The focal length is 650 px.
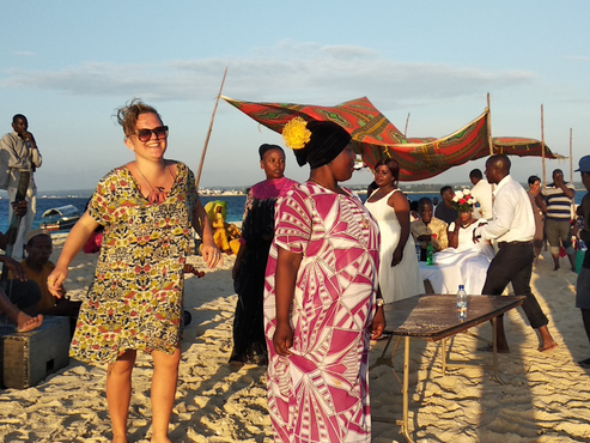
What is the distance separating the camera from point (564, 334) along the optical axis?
718 centimetres

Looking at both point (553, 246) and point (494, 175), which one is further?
point (553, 246)

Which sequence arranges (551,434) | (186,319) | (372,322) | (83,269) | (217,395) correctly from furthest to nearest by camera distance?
(83,269) > (186,319) > (217,395) > (551,434) > (372,322)

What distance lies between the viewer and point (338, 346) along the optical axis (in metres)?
3.10

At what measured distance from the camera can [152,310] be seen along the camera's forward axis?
3.62 metres

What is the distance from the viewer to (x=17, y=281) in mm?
6172

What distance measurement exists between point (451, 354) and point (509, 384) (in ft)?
3.55

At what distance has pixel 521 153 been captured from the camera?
47.1 ft

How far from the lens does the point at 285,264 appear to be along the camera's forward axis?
10.1 feet

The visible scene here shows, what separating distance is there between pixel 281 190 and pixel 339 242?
8.08ft

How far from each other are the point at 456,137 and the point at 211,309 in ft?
13.0

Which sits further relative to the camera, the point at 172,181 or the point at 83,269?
the point at 83,269

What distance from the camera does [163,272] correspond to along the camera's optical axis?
3.66 m

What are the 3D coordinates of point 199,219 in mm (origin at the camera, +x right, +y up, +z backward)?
(-557, 9, -3862)

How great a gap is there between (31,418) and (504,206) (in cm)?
428

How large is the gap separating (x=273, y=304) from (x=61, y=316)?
345 centimetres

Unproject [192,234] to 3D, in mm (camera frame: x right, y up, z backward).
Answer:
(-610, -76, -3929)

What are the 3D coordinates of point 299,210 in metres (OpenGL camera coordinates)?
(0.02, 0.05, -3.08)

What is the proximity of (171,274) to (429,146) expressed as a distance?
5.81 metres

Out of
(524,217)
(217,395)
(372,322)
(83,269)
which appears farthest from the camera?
(83,269)

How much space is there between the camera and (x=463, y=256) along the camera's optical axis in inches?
317

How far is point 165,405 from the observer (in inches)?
151

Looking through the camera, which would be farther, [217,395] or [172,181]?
[217,395]
